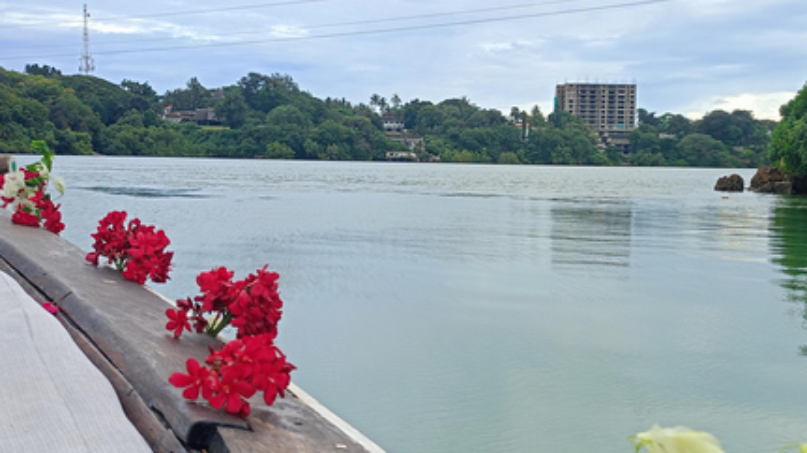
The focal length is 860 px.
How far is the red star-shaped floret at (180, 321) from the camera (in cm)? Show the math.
Edges: (177, 307), (177, 339)
Physical size ≈ 8.8 cm
Size in pixels = 339 − 307 = 32 px
Depth = focal length × physical size ÷ size in pixels = 860 × 8.8 ÷ 32 = 236.5 cm
